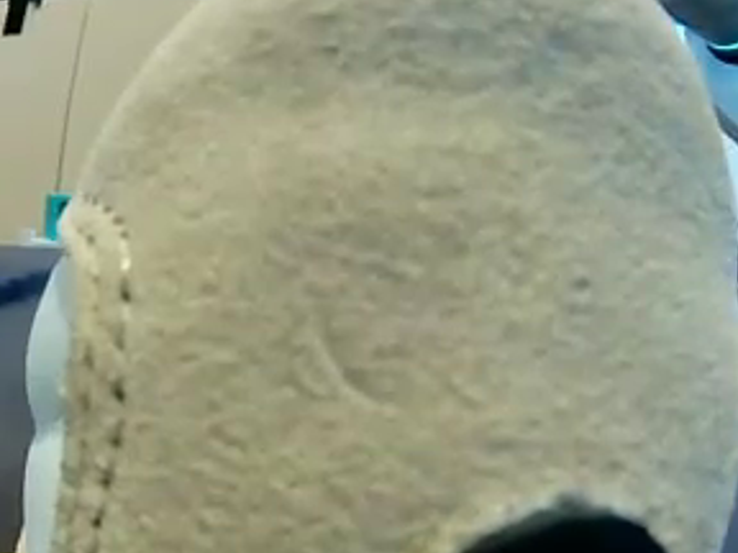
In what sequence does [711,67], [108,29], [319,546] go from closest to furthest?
[319,546]
[711,67]
[108,29]

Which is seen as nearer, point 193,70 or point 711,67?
point 193,70

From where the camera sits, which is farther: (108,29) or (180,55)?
(108,29)

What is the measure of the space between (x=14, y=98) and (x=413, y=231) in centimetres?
278.7

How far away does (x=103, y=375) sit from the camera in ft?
0.13

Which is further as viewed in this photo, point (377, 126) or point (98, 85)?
point (98, 85)

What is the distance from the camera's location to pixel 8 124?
209.9 centimetres

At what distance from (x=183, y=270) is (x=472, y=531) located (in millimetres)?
29

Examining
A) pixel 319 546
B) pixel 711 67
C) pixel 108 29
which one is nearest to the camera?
pixel 319 546

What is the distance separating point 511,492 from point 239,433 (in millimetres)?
21

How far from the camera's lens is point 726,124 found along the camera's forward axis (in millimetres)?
527

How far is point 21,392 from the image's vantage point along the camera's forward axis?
223 millimetres

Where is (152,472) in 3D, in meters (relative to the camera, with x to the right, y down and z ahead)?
(-0.016, 0.015, 0.036)

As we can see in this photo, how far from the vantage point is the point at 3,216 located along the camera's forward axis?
2133 millimetres

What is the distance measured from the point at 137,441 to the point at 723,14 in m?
0.63

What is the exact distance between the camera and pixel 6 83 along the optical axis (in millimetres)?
2073

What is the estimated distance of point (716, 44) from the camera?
48.7 cm

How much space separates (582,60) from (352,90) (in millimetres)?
22

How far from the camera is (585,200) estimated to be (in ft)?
0.14

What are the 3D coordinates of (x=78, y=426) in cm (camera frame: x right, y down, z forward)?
(-2.3, 1.2, 3.8)

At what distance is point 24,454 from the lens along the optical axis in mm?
168

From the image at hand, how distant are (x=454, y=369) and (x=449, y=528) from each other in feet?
0.04

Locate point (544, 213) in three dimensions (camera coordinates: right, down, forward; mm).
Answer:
(14, -5, 42)
